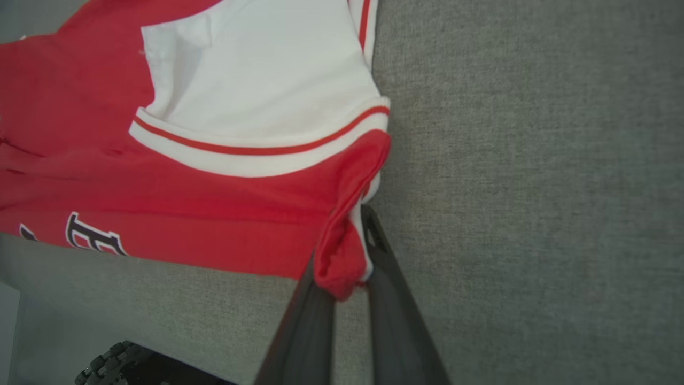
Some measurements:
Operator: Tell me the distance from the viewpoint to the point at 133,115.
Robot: 162 mm
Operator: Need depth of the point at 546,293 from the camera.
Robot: 96 mm
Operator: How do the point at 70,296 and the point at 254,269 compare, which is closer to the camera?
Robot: the point at 254,269
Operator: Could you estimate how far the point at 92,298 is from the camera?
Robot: 194 mm
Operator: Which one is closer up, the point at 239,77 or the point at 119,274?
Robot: the point at 239,77
